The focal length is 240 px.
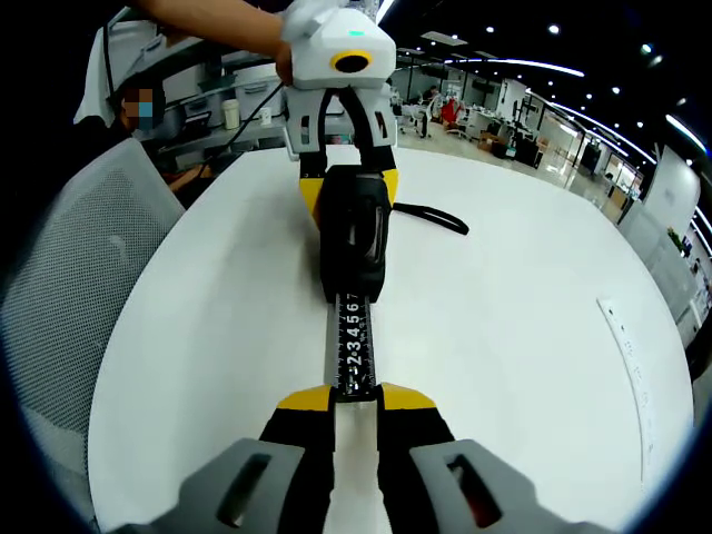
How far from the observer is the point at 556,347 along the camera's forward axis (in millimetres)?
154

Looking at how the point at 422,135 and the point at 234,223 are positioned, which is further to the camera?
the point at 422,135

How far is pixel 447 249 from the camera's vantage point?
0.763 ft

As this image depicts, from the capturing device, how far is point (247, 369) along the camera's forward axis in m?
0.14

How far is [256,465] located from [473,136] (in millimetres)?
5292

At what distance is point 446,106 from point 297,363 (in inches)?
211.65

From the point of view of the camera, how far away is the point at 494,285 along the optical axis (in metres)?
0.20

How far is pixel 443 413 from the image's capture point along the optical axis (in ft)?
0.41

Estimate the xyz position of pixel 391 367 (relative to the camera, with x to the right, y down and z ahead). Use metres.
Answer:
(0.020, 0.061, 0.145)

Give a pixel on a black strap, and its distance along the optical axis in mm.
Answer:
(429, 217), 264 mm

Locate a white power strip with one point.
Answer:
[635,373]

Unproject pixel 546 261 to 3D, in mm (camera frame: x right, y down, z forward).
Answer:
(243, -17, 236)

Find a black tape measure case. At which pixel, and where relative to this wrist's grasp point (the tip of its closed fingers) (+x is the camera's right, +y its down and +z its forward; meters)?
(356, 234), offset (-0.006, -0.087, 0.021)

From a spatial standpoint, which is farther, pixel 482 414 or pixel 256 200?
pixel 256 200

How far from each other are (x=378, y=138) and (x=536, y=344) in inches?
8.88

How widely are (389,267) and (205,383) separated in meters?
0.18

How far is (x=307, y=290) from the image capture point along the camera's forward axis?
0.606 ft

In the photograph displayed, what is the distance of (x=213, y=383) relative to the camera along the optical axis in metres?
0.12

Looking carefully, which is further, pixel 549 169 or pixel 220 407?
pixel 549 169

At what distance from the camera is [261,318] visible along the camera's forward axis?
0.538ft
